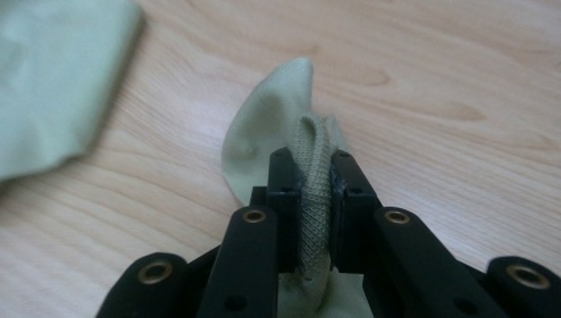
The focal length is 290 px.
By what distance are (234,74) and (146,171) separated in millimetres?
68

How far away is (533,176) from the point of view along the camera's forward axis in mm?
135

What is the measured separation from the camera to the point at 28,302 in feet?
0.35

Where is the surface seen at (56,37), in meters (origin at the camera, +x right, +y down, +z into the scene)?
(-0.115, -0.062, 0.147)

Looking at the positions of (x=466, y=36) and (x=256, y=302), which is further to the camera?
(x=466, y=36)

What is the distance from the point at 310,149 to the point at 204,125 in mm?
66

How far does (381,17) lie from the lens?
0.18 metres

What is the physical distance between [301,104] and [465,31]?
14.1 cm

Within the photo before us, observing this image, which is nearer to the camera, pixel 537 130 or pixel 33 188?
pixel 33 188

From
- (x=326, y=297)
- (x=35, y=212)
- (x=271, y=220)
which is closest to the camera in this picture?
(x=271, y=220)

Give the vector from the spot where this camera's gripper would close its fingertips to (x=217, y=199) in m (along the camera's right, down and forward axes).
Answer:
(-0.036, 0.011, 0.013)

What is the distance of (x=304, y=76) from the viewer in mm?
105

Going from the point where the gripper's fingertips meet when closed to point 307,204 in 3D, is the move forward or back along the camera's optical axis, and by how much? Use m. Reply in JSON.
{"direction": "back", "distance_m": 0.025}

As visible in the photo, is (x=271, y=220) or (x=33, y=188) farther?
(x=33, y=188)

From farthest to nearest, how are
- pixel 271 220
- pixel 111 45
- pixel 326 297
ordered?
pixel 111 45 → pixel 326 297 → pixel 271 220

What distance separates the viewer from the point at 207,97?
0.15m

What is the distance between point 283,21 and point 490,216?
0.15m

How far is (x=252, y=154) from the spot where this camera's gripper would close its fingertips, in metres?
0.02

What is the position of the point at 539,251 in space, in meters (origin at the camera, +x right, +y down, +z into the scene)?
(0.109, 0.039, 0.121)

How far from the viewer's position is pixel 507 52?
169mm

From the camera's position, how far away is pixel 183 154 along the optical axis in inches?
5.30

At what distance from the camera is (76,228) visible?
0.390ft

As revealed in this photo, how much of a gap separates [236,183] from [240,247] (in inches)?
2.24

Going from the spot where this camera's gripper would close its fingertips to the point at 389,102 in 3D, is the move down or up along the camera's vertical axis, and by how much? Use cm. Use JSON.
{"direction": "up", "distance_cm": 3.6}

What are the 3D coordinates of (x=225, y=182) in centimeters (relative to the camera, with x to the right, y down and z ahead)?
(-2.3, 1.0, 12.2)

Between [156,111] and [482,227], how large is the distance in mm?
160

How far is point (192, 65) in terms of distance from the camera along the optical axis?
157 millimetres
